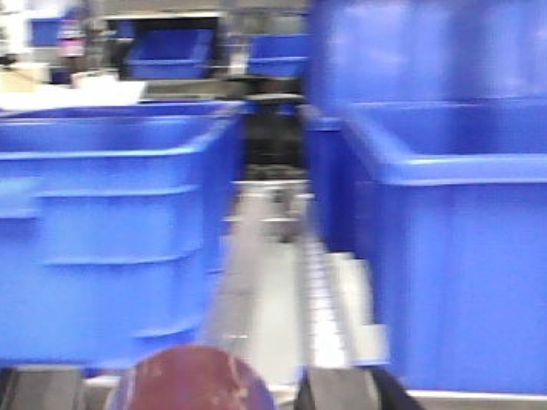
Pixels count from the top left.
Query: Tell me how far into the scene the blue bin @ (6,241) sits, measured from the camera. Measure in mm. Write numbers in words.
Result: Five hundred fourteen millimetres.
Query: Based on this photo, what's the distance between the blue bin @ (6,241) and the surface at (484,289)? Measure in mm. Write numbers in words.
Result: Three hundred fifteen millimetres.
Query: Depth check: is the surface at (486,340) in front of the surface at (202,280) from the camera's point of view?
Result: Yes.
